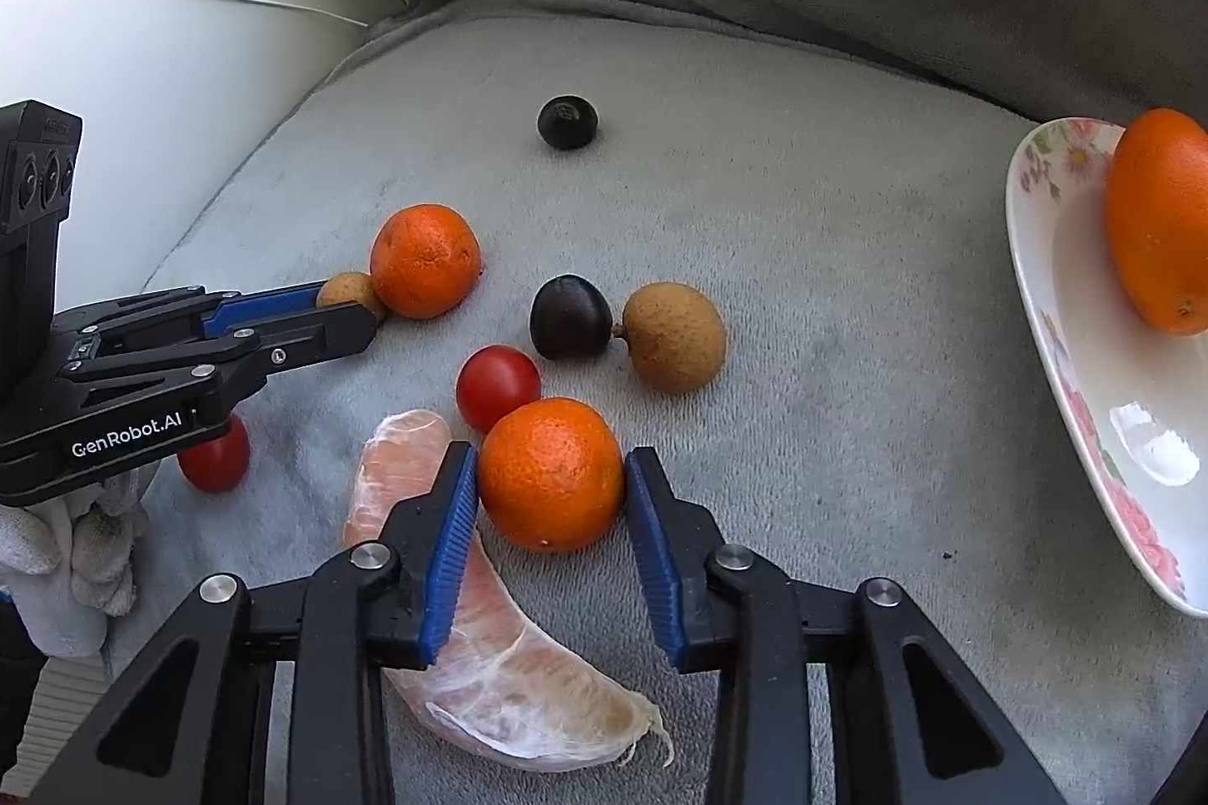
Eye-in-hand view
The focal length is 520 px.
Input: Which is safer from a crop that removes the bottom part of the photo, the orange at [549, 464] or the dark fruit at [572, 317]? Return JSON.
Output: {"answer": "the dark fruit"}
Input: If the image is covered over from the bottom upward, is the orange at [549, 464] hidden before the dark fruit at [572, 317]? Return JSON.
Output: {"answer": "yes"}
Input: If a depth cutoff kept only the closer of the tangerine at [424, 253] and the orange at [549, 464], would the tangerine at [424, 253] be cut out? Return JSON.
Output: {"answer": "yes"}
